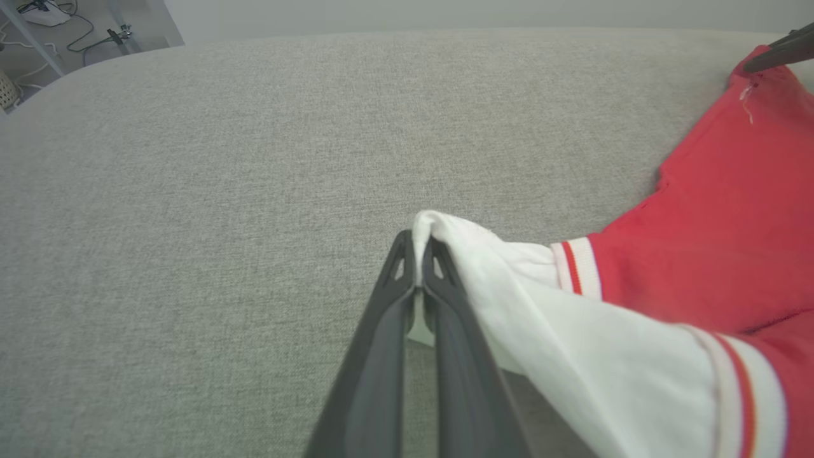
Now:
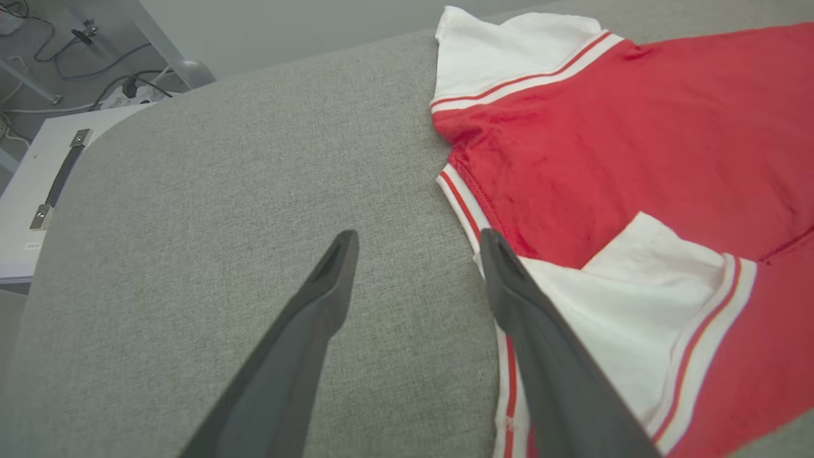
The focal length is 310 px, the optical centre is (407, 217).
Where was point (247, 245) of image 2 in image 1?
[146, 143]
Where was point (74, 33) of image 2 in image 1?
[109, 32]
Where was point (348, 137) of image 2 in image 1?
[277, 78]
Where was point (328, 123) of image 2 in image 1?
[265, 68]
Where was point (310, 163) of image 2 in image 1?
[235, 92]
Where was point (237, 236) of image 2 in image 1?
[141, 135]
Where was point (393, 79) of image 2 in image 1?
[339, 47]
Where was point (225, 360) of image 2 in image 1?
[75, 229]
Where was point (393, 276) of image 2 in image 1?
[267, 178]
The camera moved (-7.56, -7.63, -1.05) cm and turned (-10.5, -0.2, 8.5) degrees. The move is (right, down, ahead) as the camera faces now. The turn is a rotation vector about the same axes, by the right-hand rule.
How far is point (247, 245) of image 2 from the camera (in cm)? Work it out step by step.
In image 1: (146, 143)
Lens distortion: too large to triangulate
Depth by eye: about 19.9 cm
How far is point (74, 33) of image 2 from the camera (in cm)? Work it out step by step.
In image 1: (109, 32)
Lens distortion: too large to triangulate
Depth by eye: about 96.1 cm
